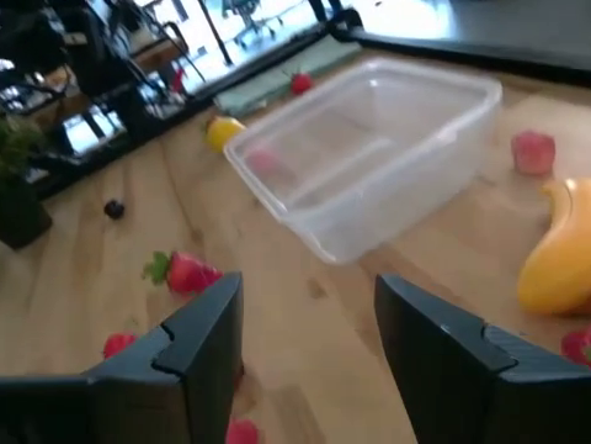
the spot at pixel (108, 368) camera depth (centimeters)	5.7
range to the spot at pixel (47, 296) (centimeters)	41.5
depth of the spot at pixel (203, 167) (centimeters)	51.5
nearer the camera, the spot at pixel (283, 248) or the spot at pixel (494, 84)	spot at pixel (494, 84)
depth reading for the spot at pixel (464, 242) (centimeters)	26.2
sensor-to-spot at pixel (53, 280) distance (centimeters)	43.5
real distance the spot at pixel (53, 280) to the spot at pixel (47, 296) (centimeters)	2.5
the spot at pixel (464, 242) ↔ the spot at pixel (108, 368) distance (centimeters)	24.7
